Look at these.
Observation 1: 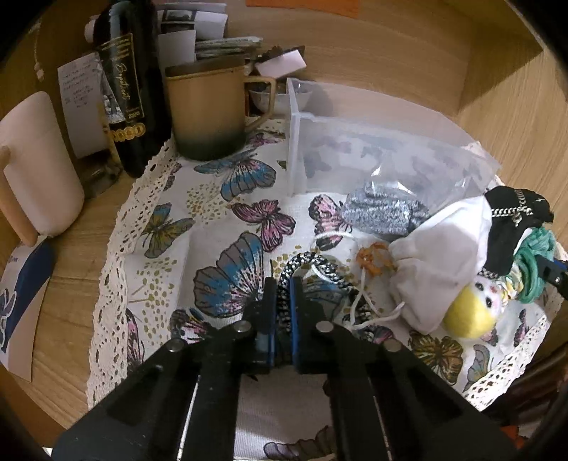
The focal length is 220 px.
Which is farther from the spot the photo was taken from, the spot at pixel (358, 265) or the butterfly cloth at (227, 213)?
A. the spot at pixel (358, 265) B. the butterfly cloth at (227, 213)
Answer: B
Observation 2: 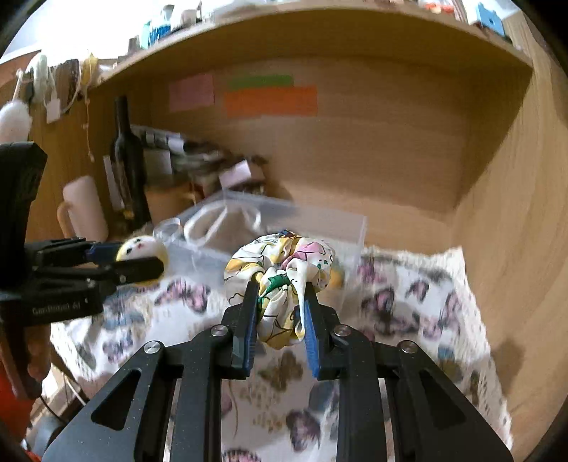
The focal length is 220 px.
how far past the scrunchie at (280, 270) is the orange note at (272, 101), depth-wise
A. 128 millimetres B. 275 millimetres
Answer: B
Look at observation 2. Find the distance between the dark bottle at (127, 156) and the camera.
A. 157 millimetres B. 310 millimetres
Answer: B
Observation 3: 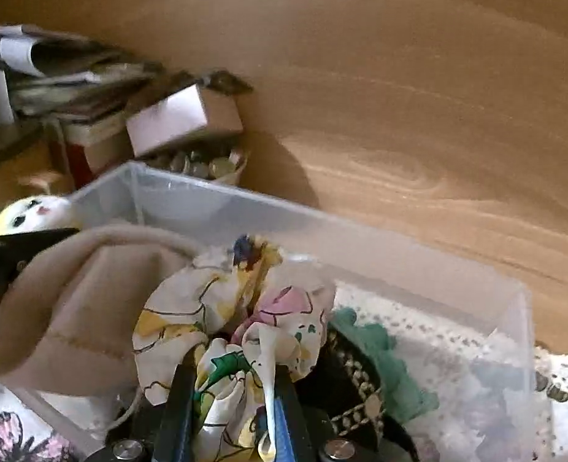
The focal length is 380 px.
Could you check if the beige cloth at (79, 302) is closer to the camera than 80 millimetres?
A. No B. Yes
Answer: A
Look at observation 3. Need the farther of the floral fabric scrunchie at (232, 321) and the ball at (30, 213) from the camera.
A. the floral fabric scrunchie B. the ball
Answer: B
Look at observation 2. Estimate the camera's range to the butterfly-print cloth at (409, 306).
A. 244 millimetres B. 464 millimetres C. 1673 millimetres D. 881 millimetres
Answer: A
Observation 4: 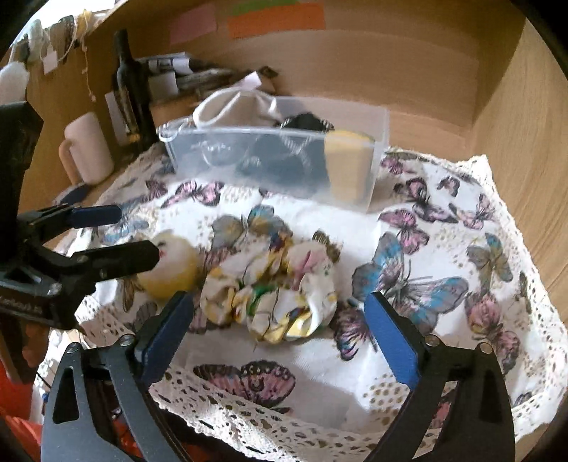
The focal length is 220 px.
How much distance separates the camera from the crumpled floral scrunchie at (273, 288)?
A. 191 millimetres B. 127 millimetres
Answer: B
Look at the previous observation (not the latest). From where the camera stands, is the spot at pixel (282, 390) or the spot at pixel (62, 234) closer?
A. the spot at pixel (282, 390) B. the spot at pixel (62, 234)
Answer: A
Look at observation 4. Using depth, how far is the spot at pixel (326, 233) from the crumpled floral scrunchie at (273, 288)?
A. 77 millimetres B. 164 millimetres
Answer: A
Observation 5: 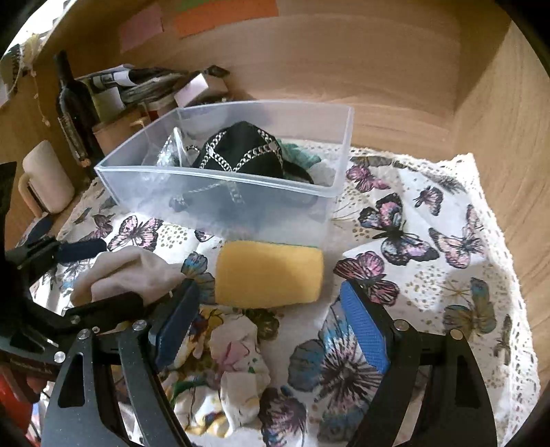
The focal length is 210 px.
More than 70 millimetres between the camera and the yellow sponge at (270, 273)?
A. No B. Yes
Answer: B
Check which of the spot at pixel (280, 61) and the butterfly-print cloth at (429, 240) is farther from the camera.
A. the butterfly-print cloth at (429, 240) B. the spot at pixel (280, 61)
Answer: B
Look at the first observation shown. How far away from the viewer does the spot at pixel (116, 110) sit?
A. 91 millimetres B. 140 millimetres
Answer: B
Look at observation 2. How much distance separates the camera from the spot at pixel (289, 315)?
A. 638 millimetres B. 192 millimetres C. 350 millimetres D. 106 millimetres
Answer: D
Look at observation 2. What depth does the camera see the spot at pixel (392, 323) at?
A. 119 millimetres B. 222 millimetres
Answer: B
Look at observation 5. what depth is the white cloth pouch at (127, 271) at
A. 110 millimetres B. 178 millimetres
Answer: A
